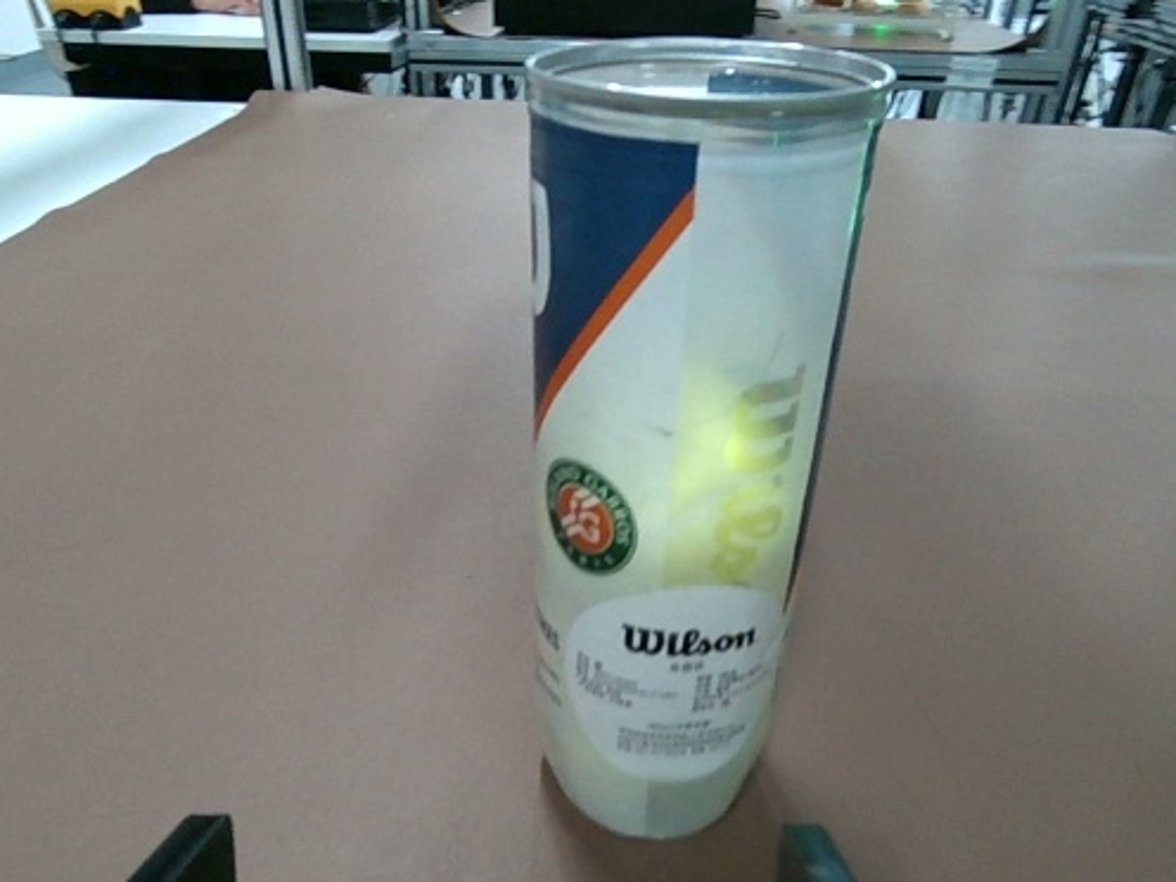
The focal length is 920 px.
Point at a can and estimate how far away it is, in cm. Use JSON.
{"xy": [702, 167], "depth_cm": 16.2}
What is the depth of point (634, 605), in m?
0.224
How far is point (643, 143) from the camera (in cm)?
16.3
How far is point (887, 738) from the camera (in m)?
0.315
